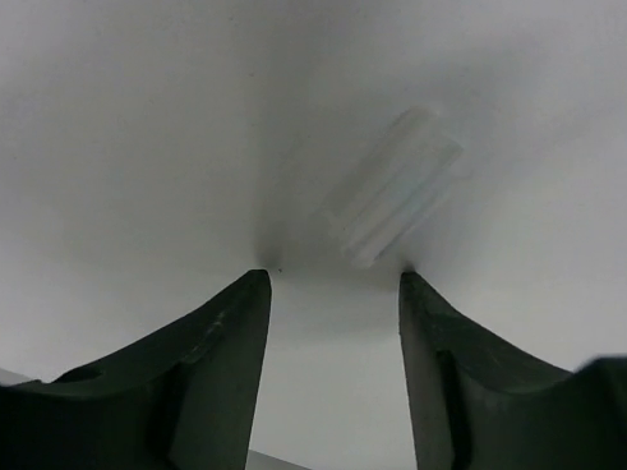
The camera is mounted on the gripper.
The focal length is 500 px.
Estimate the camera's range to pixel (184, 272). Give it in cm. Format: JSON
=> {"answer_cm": 16.3}
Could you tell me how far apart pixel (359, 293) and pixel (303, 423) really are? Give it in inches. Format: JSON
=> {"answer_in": 5.5}
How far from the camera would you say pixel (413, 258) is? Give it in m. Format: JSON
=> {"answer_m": 0.140}
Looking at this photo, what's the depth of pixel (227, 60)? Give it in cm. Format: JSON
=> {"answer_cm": 9.8}
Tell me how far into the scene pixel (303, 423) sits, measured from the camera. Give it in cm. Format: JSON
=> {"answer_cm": 26.9}
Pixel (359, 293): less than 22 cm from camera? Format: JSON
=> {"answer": true}
